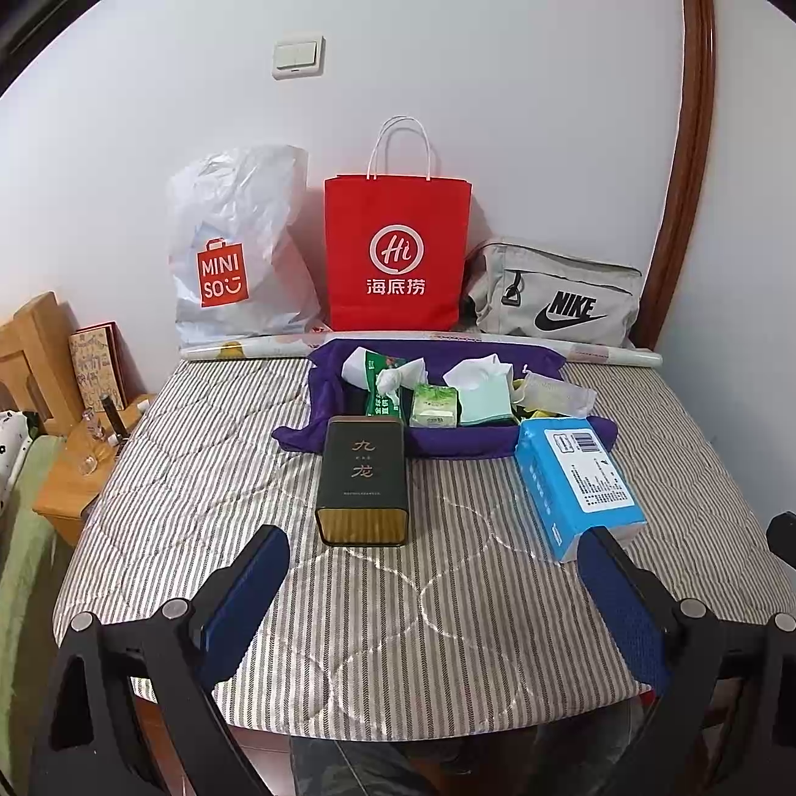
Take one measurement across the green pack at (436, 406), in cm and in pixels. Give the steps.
True size ≈ 5.7 cm
Edges: (413, 405), (459, 408)
Size in the image = √((459 - 413)² + (408 - 405)²) = 46 px
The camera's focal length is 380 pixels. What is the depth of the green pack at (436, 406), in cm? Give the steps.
Distance = focal length · true size / size in the image = 380 · 5.7 / 46 = 47.1 cm
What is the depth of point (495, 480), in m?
0.420
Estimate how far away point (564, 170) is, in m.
0.581
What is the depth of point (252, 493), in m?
0.372
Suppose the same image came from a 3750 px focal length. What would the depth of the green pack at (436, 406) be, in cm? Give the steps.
Distance = focal length · true size / size in the image = 3750 · 5.7 / 46 = 464.7 cm
